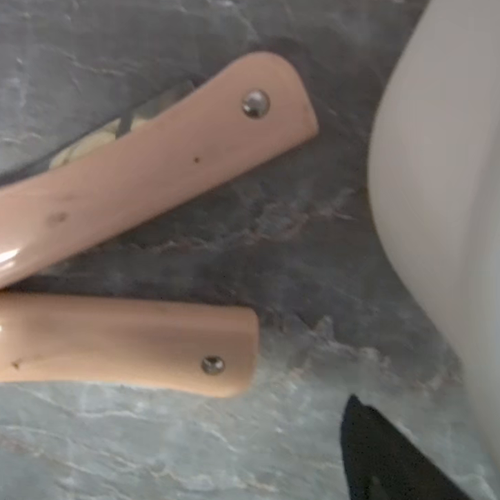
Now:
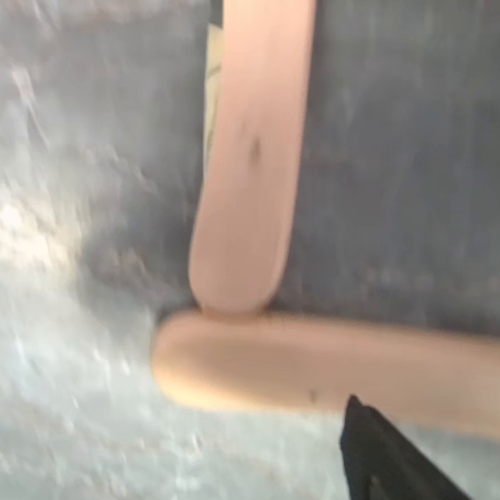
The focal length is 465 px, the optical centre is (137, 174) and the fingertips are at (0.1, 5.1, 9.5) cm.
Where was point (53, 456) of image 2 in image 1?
out of view
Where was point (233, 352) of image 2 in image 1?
out of view
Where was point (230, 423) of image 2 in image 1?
out of view
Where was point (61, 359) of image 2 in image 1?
out of view
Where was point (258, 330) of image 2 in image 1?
out of view
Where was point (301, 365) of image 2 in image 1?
[9, 339]
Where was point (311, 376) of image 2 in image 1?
[19, 348]
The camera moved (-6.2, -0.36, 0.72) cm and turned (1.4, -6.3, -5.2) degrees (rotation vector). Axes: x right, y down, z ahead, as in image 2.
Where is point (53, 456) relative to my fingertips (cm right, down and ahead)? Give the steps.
Same point in image 1: out of view, so can't triangulate
Estimated depth ≈ 14.0 cm
Right of the camera ≈ -2.5 cm
Down from the camera ≈ 7.9 cm
From the fingertips = (right, down, depth) - fingertips = (-2.5, 7.9, 14.0) - (0.1, 5.1, 9.5) = (-2.6, 2.8, 4.5) cm
Between the fingers? no
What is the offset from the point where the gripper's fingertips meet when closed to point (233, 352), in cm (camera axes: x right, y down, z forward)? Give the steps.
Same point in image 1: out of view, so can't triangulate
Estimated depth ≈ 11.4 cm
Right of the camera ≈ 2.4 cm
Down from the camera ≈ 4.1 cm
From the fingertips = (right, down, depth) - fingertips = (2.4, 4.1, 11.4) - (0.1, 5.1, 9.5) = (2.3, -1.0, 1.9) cm
Between the fingers? no
